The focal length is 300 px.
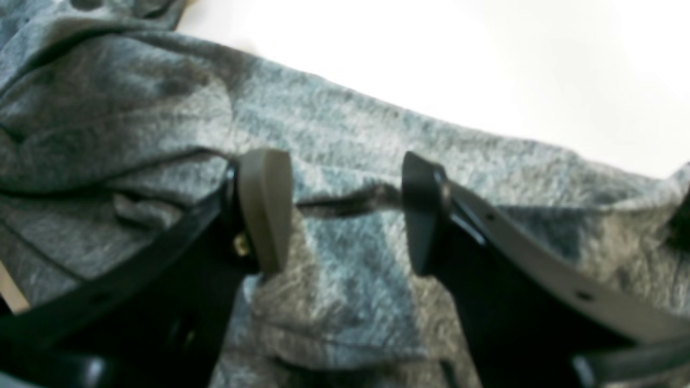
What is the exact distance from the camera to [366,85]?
0.572 feet

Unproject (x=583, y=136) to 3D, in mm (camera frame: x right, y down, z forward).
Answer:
(126, -31, 156)

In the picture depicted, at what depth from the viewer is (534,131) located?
0.16 m

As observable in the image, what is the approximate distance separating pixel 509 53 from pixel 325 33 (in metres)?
0.12

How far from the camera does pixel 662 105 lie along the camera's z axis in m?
0.16

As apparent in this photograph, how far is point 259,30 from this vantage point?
19.5 cm

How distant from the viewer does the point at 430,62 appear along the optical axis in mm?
180

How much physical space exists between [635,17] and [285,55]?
0.23 m

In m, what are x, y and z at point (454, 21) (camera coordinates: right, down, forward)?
(0.071, -0.112, 0.191)

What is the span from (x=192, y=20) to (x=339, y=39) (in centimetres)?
10.4

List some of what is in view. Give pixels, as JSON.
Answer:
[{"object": "shirt", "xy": [135, 123]}]

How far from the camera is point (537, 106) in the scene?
0.16 meters

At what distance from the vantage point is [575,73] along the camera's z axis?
6.78 inches

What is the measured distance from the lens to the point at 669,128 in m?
0.16

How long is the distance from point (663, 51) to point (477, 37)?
111 mm
